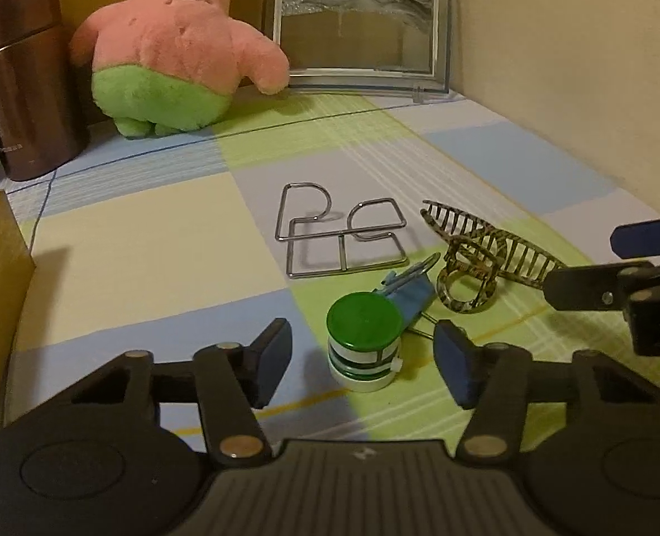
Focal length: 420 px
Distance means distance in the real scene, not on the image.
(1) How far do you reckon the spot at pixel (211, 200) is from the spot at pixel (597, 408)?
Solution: 275 mm
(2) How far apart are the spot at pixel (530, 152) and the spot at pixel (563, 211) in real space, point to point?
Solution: 96 mm
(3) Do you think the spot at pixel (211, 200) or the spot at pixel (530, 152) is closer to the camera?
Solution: the spot at pixel (211, 200)
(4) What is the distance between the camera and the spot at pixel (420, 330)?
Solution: 199 mm
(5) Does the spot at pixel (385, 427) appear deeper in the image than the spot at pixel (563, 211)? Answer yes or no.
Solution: no
